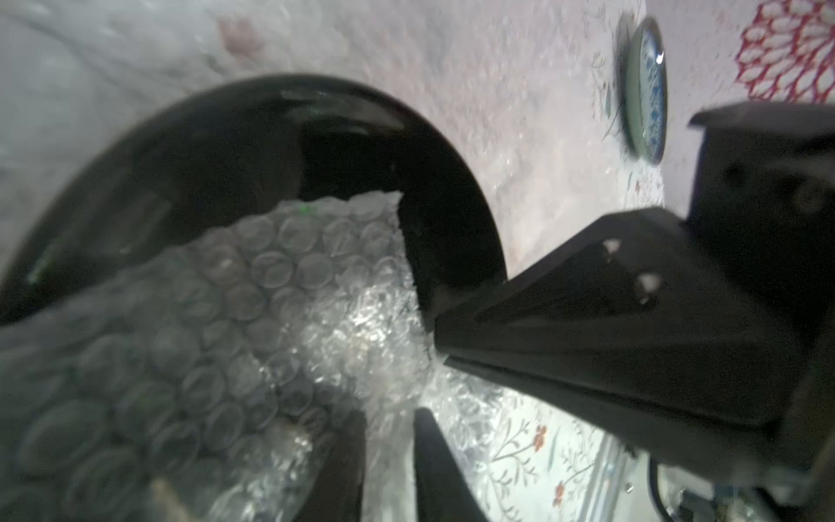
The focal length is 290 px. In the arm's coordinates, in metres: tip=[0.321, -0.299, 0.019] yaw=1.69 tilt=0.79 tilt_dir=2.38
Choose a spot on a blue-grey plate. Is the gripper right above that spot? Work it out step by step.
Blue-grey plate: pixel (648, 60)
Spot straight below the gripper: (401, 421)
Error right in the image: about 0.367 m
Error up in the image: about 0.260 m
Image right, in the arm's axes = (cos(yaw), sin(yaw)) = (cos(1.69), sin(1.69)) = (-0.119, 0.993)
Image up, in the arm's axes = (-sin(yaw), cos(yaw)) = (-0.993, -0.119)
Move = error right * image right + error up * image up = 0.367 * (-0.119, 0.993) + 0.260 * (-0.993, -0.119) = (-0.302, 0.333) m
Target = tip + move = (0.321, -0.299) + (-0.302, 0.333) = (0.019, 0.034) m
Length of the move = sqrt((-0.302)^2 + 0.333^2) = 0.450 m
Lined up (within 0.02 m)? 0.450 >= 0.02, so no
